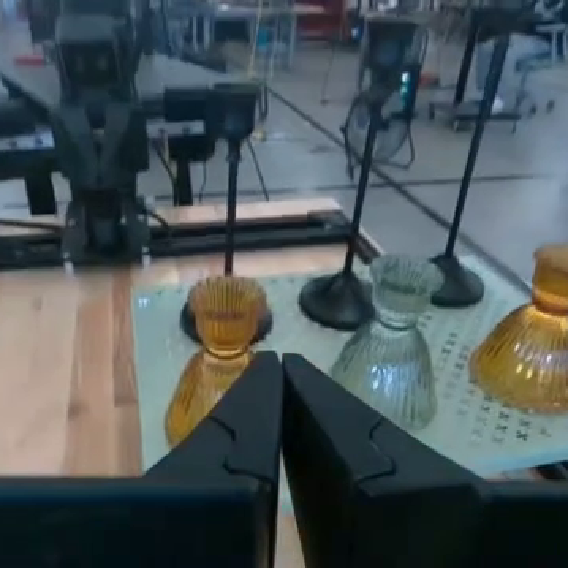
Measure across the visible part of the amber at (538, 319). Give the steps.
Physical size ≈ 9.9 cm
Edges: (522, 408), (552, 246)
Apparent size = √((552 - 522)² + (408 - 246)²) = 165 px
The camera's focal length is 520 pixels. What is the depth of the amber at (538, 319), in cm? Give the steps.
Depth = focal length · physical size / apparent size = 520 · 9.9 / 165 = 31.2 cm
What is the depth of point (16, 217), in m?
0.853
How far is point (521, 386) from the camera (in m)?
0.315
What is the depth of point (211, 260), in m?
0.746
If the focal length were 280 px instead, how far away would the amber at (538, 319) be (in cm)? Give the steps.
Depth = focal length · physical size / apparent size = 280 · 9.9 / 165 = 16.8 cm
